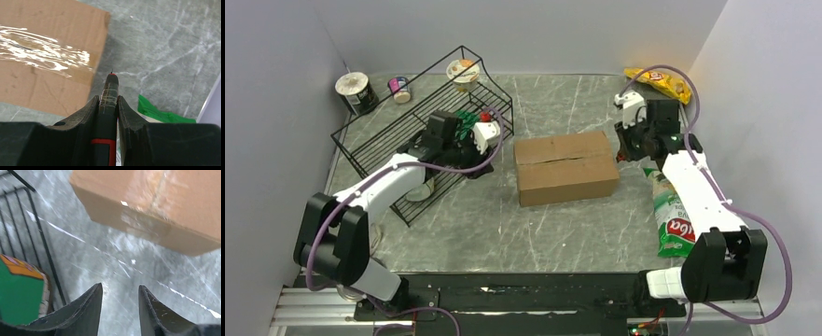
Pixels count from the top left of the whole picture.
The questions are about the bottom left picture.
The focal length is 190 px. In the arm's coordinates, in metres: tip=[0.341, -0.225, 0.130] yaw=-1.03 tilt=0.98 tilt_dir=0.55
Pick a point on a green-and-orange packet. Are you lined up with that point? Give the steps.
Green-and-orange packet: at (9, 289)
Spot straight below the gripper: (125, 287)
Error right in the picture: about -0.101 m
Error up in the picture: about -0.003 m
Picture right, in the arm's axes = (cos(yaw), sin(yaw)) = (cos(-1.03), sin(-1.03)) = (0.515, -0.857)
Picture up, in the arm's axes = (-sin(yaw), cos(yaw)) = (0.857, 0.515)
Move = error right * picture right + error up * picture up = -0.101 * (0.515, -0.857) + (-0.003) * (0.857, 0.515) = (-0.055, 0.085) m
New position = tip + move = (0.341, -0.225) + (-0.055, 0.085) = (0.286, -0.140) m
Distance to move = sqrt((-0.055)^2 + 0.085^2) = 0.101 m
Lined up (within 0.02 m)? 0.101 >= 0.02, so no
